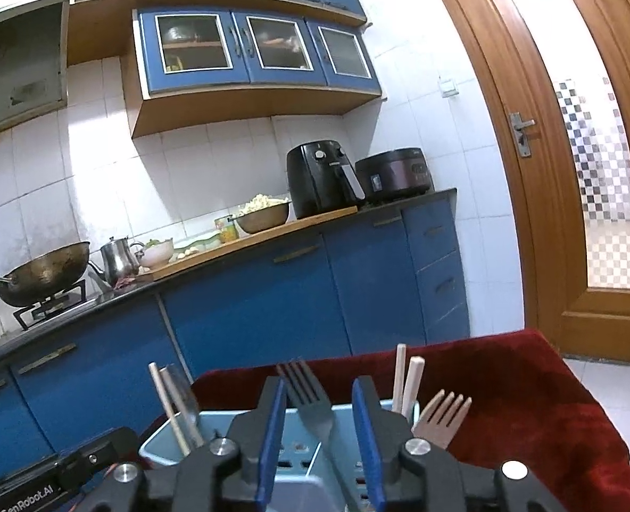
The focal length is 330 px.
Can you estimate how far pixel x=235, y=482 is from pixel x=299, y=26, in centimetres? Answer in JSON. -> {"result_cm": 152.6}
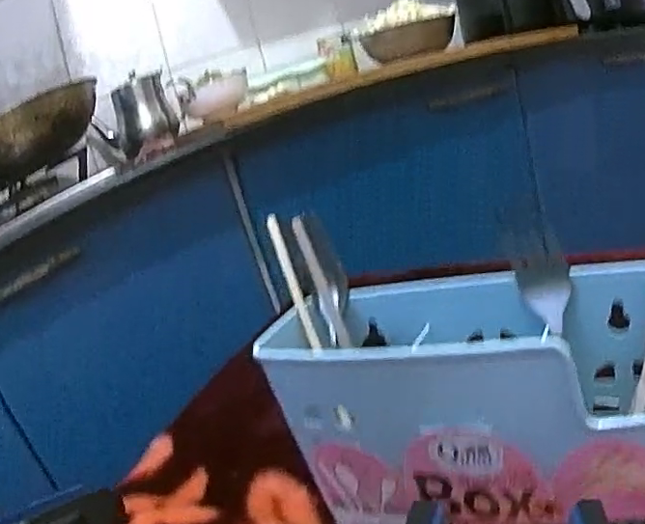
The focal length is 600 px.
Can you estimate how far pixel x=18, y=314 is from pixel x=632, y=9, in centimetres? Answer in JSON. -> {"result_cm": 130.1}
